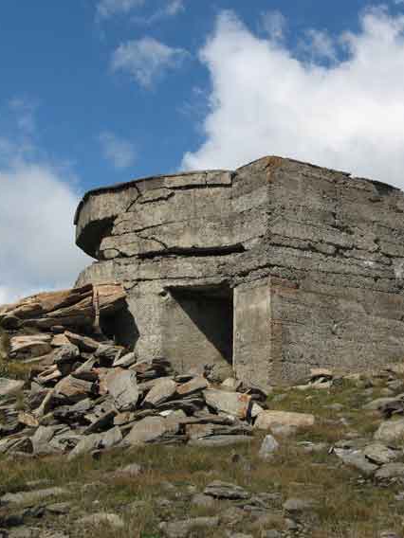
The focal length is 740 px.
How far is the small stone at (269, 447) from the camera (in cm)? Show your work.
Endpoints: (272, 435), (263, 458)
True span ≈ 28.9 cm
Apparent span = √((272 - 263)² + (458 - 435)²) = 25 px
Distance = focal length · true span / apparent span = 740 · 28.9 / 25 = 855.4 cm
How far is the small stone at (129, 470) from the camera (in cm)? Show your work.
Endpoints: (116, 469), (142, 469)
True span ≈ 27.4 cm
Apparent span = 142 - 116 = 26 px
Distance = focal length · true span / apparent span = 740 · 27.4 / 26 = 779.8 cm
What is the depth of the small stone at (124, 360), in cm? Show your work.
Endpoints: (112, 366), (134, 352)
True span ≈ 42.3 cm
Apparent span = √((134 - 112)² + (366 - 352)²) = 26 px
Distance = focal length · true span / apparent span = 740 · 42.3 / 26 = 1203.9 cm
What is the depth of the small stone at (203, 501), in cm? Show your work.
Endpoints: (192, 497), (214, 504)
True span ≈ 21.5 cm
Apparent span = √((214 - 192)² + (504 - 497)²) = 23 px
Distance = focal length · true span / apparent span = 740 · 21.5 / 23 = 691.7 cm
